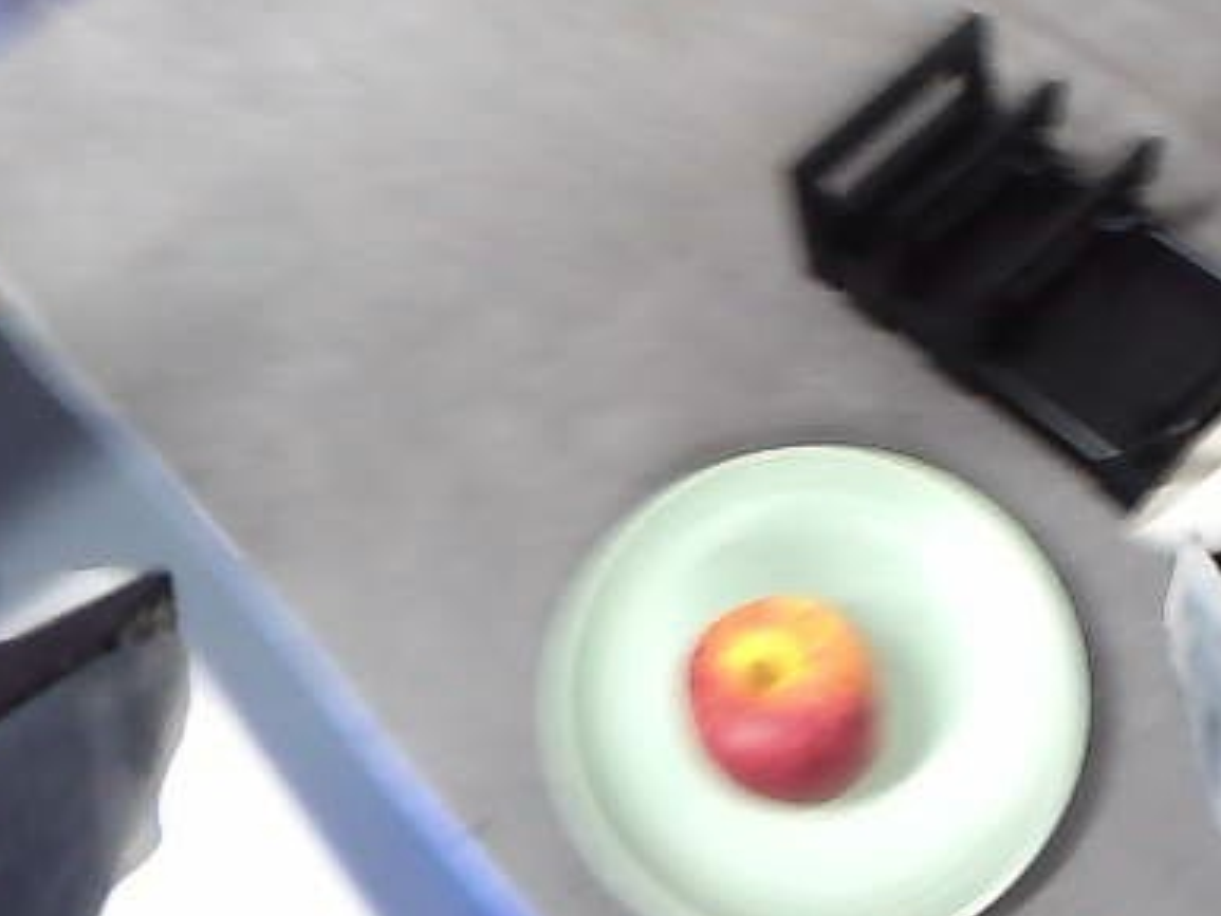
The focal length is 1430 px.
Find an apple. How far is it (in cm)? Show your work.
Location: (778, 673)
Edge pixels: (781, 597), (781, 800)
Span in the image = 800 − 597 = 203 px
Real span ≈ 7.1 cm
Depth = focal length × real span / span in the image = 1430 × 7.1 / 203 = 50.0 cm
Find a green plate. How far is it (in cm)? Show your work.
Location: (842, 882)
Edge pixels: (543, 708), (1086, 708)
Span in the image = 1086 − 543 = 543 px
Real span ≈ 20.6 cm
Depth = focal length × real span / span in the image = 1430 × 20.6 / 543 = 54.3 cm
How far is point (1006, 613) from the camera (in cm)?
56.1
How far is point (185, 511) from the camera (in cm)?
65.9
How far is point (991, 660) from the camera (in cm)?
55.5
